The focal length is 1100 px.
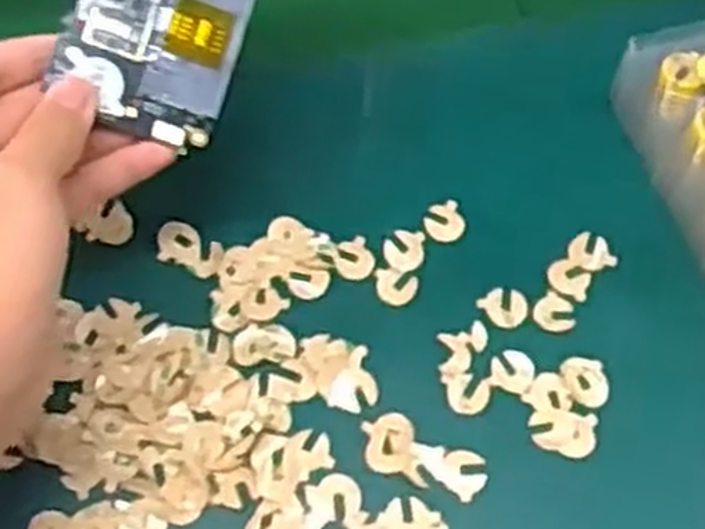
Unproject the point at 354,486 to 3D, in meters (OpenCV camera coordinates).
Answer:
(0.001, 0.084, 0.430)

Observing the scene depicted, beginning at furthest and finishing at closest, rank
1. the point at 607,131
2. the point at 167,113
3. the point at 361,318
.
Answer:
the point at 607,131
the point at 361,318
the point at 167,113

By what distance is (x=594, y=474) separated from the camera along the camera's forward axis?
0.44 meters

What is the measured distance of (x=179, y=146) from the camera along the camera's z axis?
422mm

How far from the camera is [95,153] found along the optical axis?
1.369 feet

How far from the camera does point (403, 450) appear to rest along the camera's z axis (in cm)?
43.8

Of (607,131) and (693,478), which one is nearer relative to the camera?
(693,478)

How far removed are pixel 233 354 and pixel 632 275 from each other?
0.575 ft

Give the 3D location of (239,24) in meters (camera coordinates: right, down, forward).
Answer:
(-0.045, -0.095, 0.428)

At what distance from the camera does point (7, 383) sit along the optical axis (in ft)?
1.17

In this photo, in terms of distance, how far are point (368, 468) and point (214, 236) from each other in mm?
121

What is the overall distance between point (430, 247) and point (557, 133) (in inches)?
3.51

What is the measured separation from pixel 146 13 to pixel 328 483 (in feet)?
0.64

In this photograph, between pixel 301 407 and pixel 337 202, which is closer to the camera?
pixel 301 407

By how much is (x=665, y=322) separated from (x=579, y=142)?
96 millimetres

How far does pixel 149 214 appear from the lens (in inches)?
19.11

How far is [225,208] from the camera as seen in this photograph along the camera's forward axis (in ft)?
1.60

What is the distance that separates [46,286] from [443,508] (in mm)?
173

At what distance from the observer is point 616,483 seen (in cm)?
43.7

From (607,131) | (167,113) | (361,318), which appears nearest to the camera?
(167,113)

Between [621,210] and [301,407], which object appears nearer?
[301,407]

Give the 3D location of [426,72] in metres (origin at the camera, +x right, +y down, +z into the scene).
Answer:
(0.037, -0.095, 0.537)

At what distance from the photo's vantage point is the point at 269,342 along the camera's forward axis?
457mm
